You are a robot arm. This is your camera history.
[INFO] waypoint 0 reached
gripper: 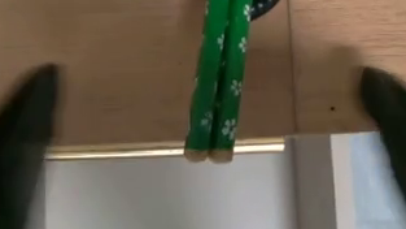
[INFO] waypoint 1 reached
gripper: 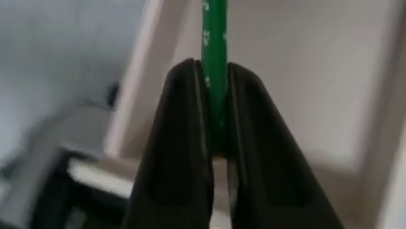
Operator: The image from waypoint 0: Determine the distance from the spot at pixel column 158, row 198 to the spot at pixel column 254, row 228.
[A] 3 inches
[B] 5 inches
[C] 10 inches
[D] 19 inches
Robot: [B] 5 inches
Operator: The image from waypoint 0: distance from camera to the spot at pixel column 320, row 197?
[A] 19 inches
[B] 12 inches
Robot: [A] 19 inches
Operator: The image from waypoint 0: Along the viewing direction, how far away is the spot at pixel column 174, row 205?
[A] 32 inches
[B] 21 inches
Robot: [B] 21 inches
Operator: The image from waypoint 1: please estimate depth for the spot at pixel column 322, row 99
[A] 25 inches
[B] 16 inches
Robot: [A] 25 inches
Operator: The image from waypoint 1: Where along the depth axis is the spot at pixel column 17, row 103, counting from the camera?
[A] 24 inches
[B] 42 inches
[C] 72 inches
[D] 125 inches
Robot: [B] 42 inches
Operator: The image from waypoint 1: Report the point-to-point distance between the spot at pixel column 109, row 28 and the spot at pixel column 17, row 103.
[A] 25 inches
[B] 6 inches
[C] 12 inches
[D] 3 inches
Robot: [C] 12 inches
